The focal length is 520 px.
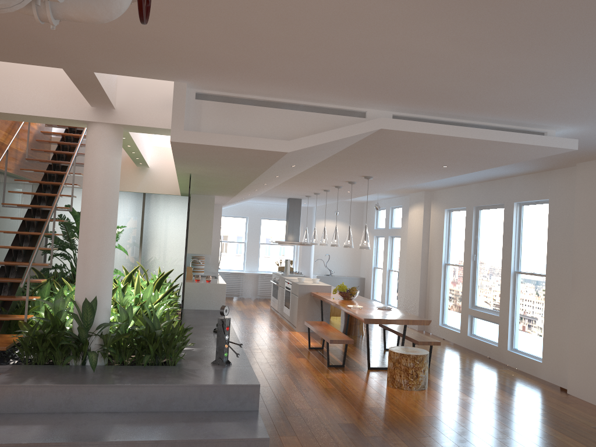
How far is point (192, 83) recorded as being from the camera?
12.4ft

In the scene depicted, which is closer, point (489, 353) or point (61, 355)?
point (61, 355)

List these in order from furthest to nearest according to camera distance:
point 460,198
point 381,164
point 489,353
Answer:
point 460,198, point 489,353, point 381,164

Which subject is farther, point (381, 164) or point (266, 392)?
point (381, 164)

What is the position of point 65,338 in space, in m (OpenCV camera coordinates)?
(-2.04, 1.01, 4.52)

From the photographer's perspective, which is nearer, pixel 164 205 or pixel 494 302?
pixel 494 302

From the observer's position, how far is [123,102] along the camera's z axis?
476 cm

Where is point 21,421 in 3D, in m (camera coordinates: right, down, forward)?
(-2.04, 1.46, 3.81)

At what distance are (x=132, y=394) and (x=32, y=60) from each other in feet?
8.52

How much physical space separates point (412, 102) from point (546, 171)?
375cm

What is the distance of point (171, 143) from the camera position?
3838 millimetres

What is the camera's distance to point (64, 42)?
3094 mm

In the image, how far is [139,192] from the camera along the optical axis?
899cm

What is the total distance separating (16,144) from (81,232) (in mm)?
3076

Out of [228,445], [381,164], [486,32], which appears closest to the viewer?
[486,32]

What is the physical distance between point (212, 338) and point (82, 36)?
13.3 ft

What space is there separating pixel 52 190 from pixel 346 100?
468 cm

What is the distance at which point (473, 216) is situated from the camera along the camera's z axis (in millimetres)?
8528

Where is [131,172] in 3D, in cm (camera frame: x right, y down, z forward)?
(-287, -88, 887)

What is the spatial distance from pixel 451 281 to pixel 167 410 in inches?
249

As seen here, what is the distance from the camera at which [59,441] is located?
349cm

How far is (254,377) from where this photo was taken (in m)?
4.56

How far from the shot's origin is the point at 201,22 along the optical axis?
8.82 feet
